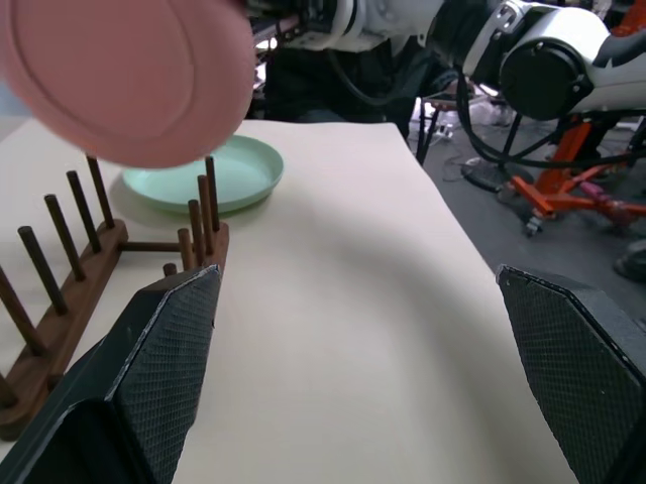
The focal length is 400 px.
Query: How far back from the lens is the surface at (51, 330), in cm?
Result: 28.5 cm
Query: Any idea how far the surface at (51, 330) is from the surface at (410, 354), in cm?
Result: 26.6 cm
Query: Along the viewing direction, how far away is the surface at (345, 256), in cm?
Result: 40.1 cm
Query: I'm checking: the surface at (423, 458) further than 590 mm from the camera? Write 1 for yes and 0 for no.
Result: 0
